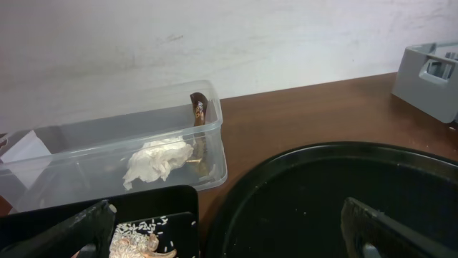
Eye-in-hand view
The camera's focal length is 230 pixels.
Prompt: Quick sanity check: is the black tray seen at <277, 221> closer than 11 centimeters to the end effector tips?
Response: No.

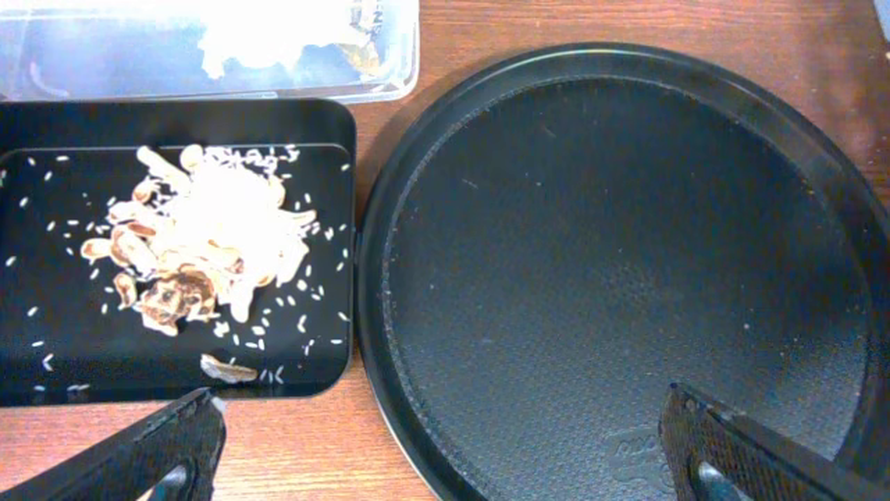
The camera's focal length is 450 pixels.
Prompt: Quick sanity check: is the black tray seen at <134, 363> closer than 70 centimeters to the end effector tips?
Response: Yes.

